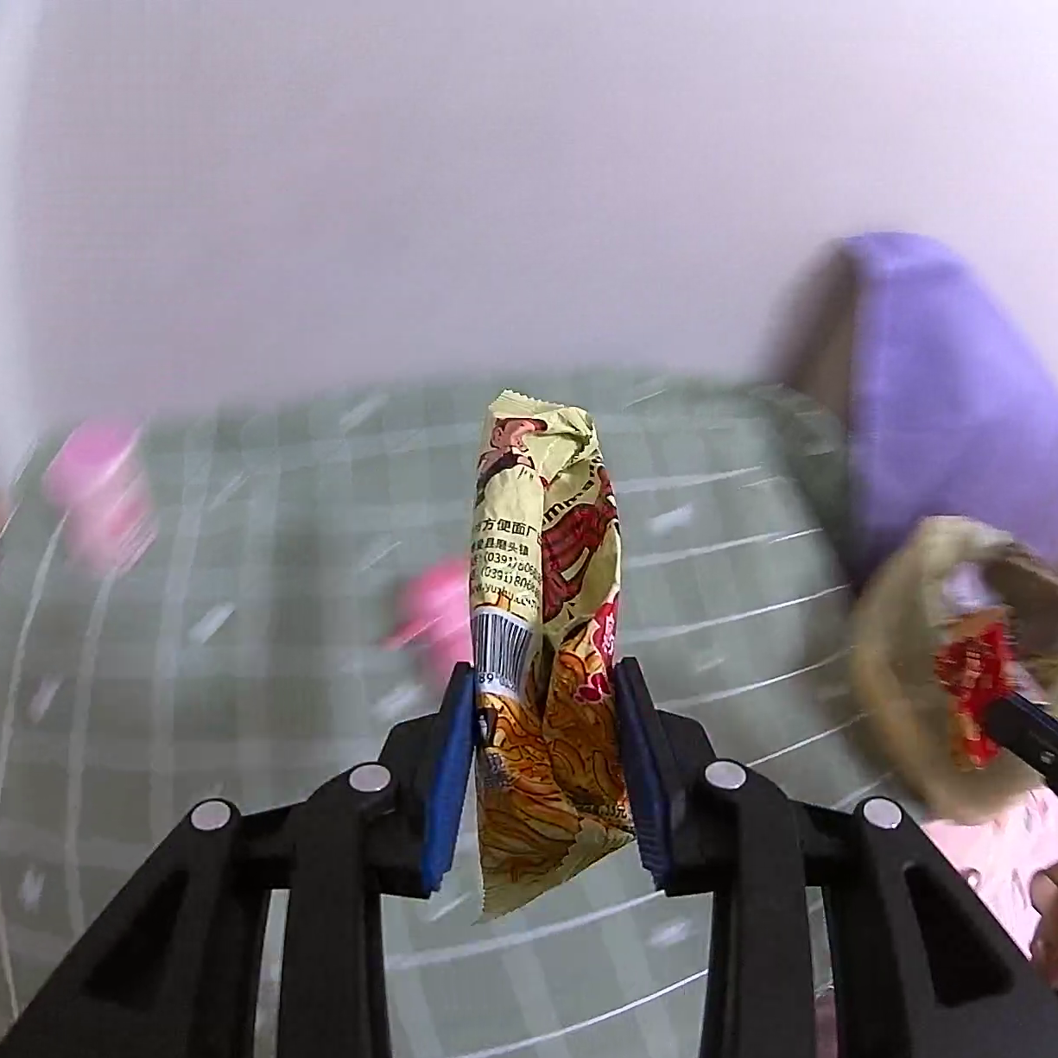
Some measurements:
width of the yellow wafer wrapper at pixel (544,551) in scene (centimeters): 3.0
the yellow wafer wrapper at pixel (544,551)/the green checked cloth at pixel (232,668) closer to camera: yellow wafer wrapper
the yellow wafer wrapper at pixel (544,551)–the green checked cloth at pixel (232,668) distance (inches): 7.3
